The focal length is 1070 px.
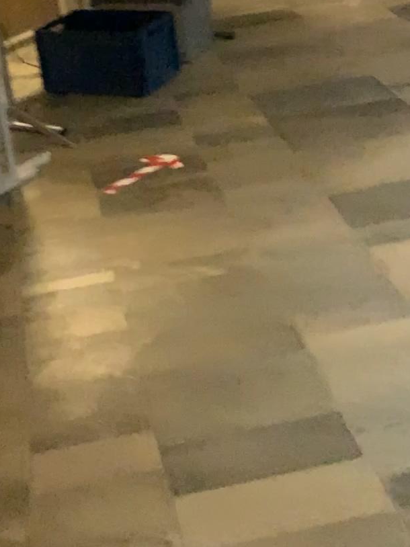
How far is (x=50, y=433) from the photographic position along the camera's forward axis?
8.87 feet

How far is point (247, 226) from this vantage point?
3.61 metres

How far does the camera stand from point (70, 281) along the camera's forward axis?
341 cm

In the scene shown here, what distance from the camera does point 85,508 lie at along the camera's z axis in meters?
2.44

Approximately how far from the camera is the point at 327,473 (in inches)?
96.9

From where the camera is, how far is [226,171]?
4.06 metres

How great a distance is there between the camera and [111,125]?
15.2 ft
